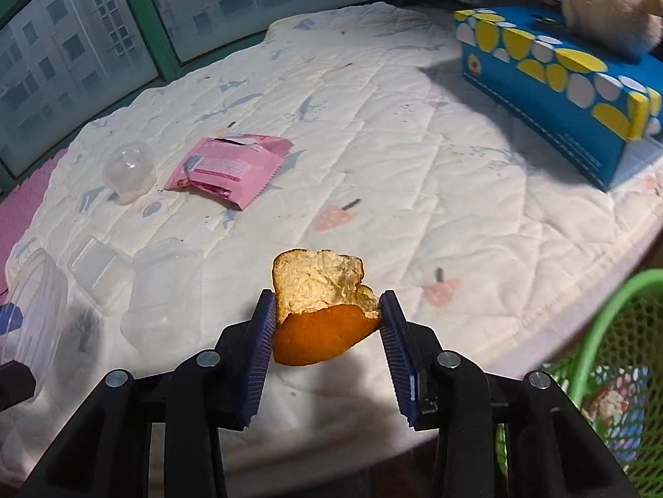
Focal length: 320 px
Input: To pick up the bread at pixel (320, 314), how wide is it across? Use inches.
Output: Around 1.5 inches, I'd say.
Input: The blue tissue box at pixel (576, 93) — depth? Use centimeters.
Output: That's 15.8 centimeters.
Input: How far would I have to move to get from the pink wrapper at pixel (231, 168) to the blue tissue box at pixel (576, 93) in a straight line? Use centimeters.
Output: Somewhere around 28.1 centimeters.
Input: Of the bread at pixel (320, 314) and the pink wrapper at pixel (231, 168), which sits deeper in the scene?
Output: The pink wrapper is the more distant one.
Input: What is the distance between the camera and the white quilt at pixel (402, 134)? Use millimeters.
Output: I'd estimate 269 millimeters.
